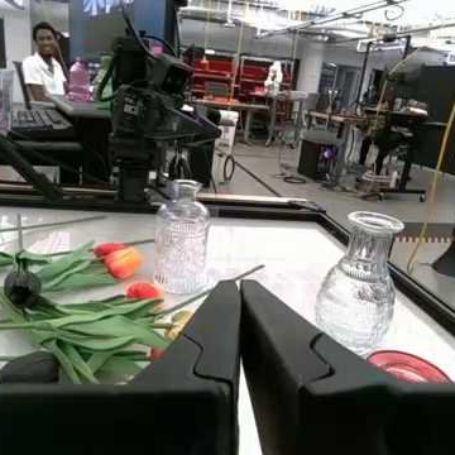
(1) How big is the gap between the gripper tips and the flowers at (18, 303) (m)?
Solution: 0.347 metres
